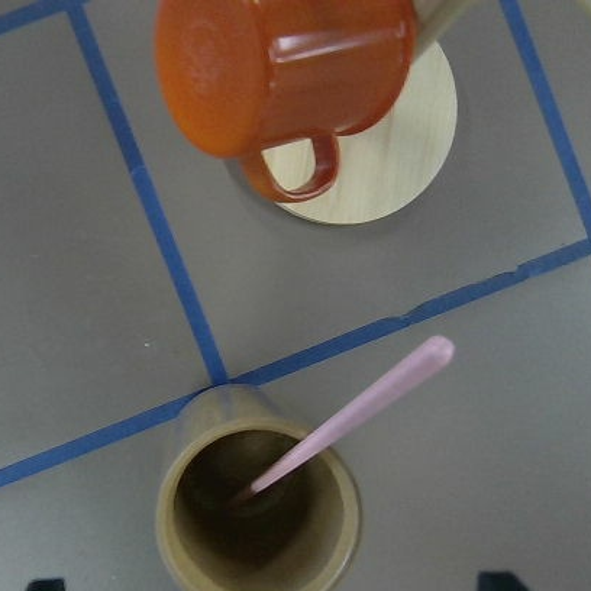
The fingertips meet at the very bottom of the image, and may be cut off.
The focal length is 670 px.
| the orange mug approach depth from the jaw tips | 7.4 cm |
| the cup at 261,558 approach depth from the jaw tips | 16.0 cm |
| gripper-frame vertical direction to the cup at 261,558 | down |
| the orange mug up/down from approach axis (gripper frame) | 13.8 cm up |
